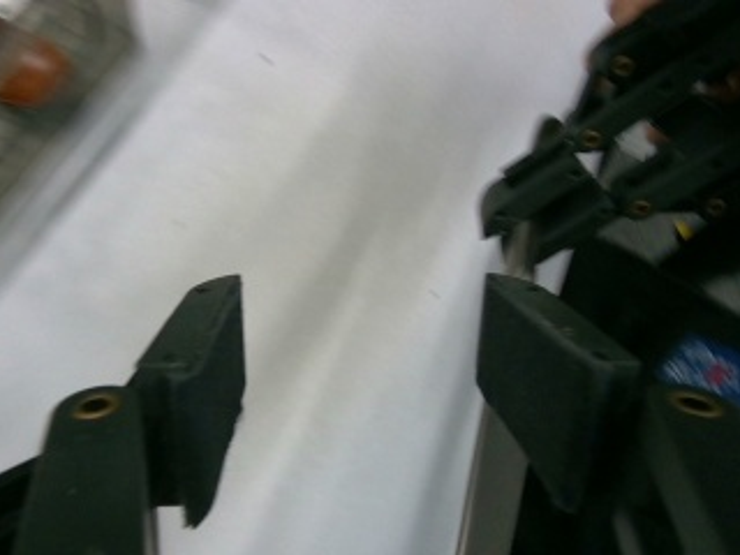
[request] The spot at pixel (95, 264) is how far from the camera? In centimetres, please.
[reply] 22.1cm
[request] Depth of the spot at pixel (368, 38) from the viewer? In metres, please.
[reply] 0.309m
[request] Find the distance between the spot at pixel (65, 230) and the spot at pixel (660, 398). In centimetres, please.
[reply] 23.9cm
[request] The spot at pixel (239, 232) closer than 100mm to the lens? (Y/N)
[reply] N
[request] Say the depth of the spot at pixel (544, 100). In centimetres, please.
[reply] 33.1cm
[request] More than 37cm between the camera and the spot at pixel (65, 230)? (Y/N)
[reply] N
